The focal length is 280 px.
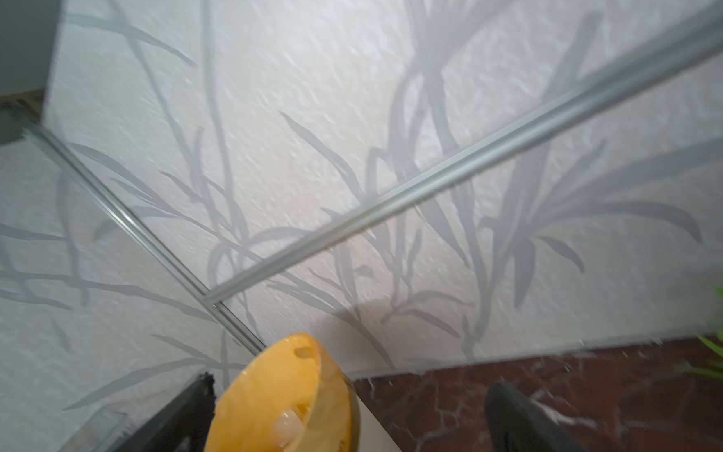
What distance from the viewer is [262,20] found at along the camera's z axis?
38.8cm

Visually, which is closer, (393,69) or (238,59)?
(393,69)

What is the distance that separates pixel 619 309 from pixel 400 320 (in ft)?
1.217

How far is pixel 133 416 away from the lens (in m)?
0.587

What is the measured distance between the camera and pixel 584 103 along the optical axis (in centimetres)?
32.6

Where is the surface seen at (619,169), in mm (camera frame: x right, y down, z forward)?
(322, -66, 369)

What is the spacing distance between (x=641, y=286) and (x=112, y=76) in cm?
94.7

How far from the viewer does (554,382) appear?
47.1 centimetres

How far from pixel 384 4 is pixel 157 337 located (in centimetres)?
82.7

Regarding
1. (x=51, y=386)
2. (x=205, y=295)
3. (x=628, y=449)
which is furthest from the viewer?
(x=205, y=295)

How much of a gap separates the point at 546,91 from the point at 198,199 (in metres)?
0.654

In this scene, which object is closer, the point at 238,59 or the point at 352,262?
the point at 238,59

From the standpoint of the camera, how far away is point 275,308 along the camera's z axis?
29.31 inches

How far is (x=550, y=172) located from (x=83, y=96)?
0.859 meters

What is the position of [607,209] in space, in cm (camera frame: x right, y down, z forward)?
(33.2, -2.0, 39.7)

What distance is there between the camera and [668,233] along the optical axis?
390 mm

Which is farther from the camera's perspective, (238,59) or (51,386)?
(51,386)

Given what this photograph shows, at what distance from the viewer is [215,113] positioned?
1.589 ft

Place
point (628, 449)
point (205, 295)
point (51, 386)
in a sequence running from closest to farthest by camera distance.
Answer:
point (628, 449), point (51, 386), point (205, 295)

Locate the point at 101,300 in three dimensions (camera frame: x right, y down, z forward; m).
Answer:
(-0.617, 0.166, 0.613)

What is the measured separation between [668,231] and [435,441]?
466 millimetres

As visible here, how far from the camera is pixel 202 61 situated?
44.0 centimetres

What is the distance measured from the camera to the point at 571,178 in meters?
0.389
